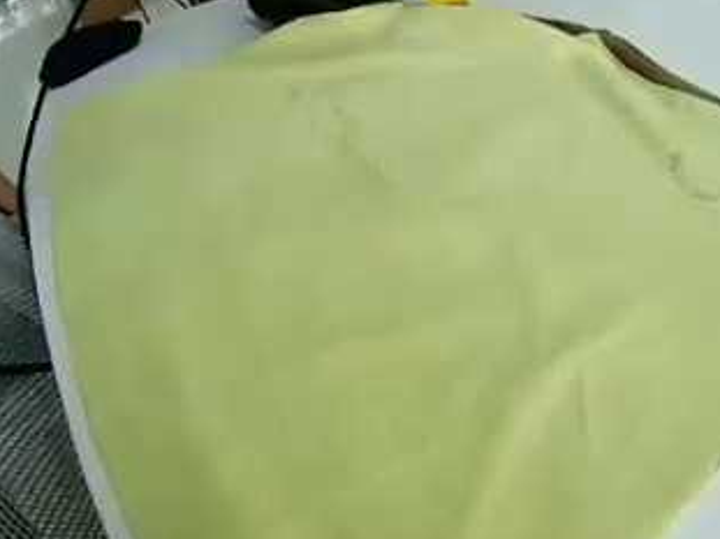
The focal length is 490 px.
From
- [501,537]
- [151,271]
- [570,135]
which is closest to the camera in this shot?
[501,537]

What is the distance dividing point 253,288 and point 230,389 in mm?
41

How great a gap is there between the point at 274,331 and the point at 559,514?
10.8 centimetres

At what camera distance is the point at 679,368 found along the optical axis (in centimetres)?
14.5

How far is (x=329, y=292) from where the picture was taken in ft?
0.566

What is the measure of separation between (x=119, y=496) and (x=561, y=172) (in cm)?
22.2

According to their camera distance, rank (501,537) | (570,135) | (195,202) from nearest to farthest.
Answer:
(501,537) < (195,202) < (570,135)

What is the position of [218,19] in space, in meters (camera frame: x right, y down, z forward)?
(-0.124, -0.232, 0.390)

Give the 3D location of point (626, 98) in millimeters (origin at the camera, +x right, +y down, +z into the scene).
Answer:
(163, -115, 262)

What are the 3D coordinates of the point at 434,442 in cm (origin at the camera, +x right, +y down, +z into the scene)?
(2.2, 5.0, 13.4)

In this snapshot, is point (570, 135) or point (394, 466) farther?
point (570, 135)

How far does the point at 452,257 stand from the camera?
0.591 ft

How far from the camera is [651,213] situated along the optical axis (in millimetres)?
195

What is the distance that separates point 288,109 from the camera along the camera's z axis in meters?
0.254

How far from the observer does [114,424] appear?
5.68 inches

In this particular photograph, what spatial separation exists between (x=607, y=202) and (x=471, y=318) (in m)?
0.096

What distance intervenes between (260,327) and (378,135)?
11.8 cm

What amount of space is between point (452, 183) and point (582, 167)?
6.8 cm

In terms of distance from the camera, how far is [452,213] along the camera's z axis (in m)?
0.195

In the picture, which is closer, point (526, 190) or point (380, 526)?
point (380, 526)

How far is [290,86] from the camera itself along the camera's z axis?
0.889ft

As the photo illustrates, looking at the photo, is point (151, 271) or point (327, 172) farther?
point (327, 172)

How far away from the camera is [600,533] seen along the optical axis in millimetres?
112
